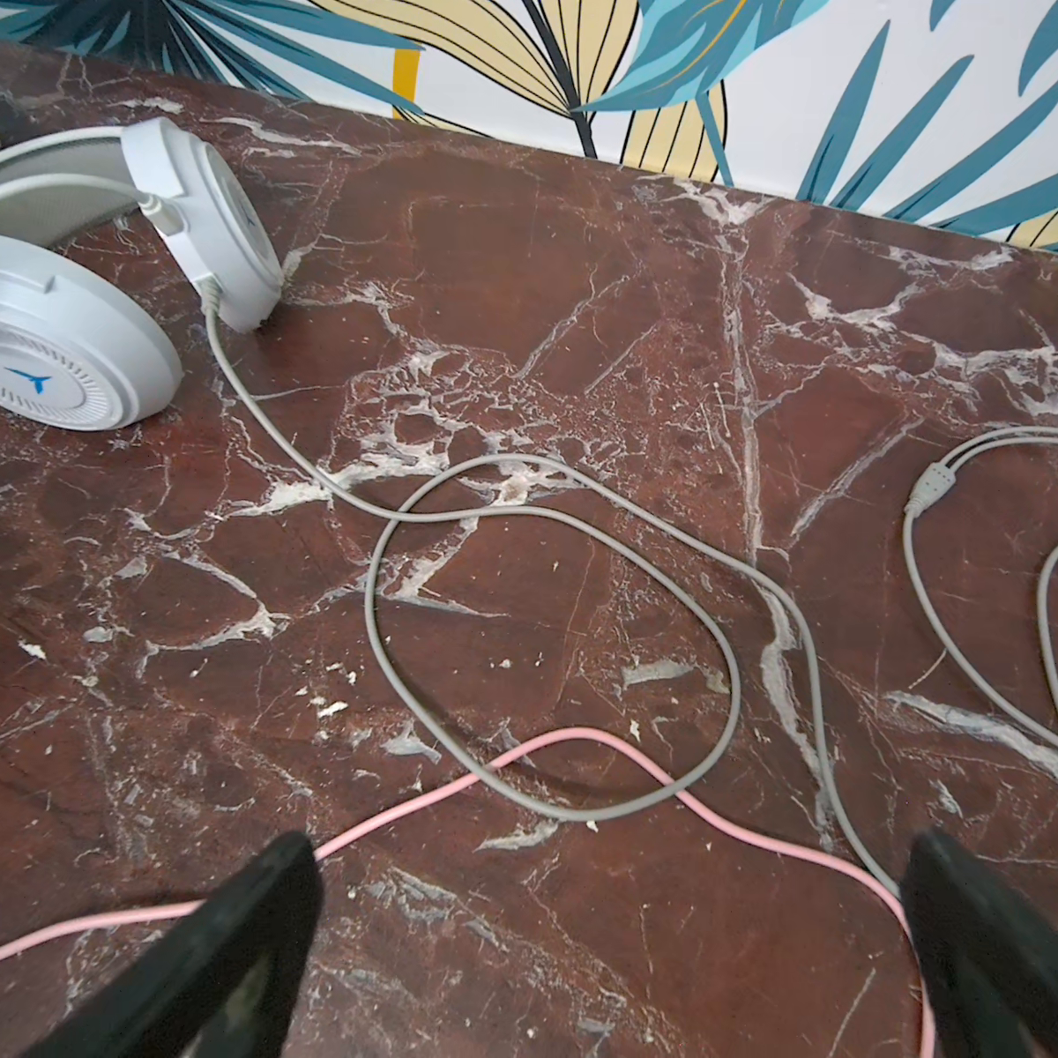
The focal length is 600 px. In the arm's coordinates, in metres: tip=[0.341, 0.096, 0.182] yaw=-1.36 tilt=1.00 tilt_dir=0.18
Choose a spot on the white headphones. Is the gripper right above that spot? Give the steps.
White headphones: at (50, 349)
Spot straight below the gripper: (584, 879)
Offset right in the picture ≈ -0.238 m
Offset up in the picture ≈ 0.190 m
Picture right, in the arm's axes = (cos(yaw), sin(yaw)) = (cos(-1.36), sin(-1.36)) = (0.209, -0.978)
Picture up, in the arm's axes = (-sin(yaw), cos(yaw)) = (0.978, 0.209)
Move = offset right × picture right + offset up × picture up = -0.238 × (0.209, -0.978) + 0.190 × (0.978, 0.209) = (0.136, 0.272) m
New position = tip + move = (0.341, 0.096) + (0.136, 0.272) = (0.477, 0.368) m
Length of the move = √(0.136² + 0.272²) = 0.304 m
Lined up (within 0.02 m)? 0.304 ≥ 0.02, so no
